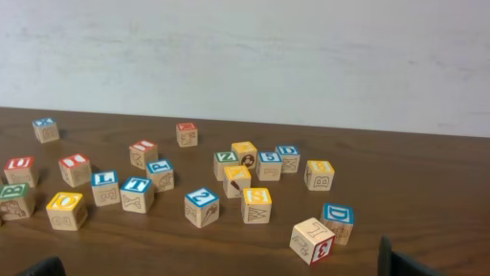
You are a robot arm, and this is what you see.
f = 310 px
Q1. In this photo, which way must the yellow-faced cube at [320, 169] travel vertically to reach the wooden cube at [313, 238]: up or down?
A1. down

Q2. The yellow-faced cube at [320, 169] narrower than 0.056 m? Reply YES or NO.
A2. YES

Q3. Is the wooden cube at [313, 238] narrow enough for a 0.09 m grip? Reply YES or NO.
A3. YES

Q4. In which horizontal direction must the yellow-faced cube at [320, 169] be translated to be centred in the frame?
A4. left

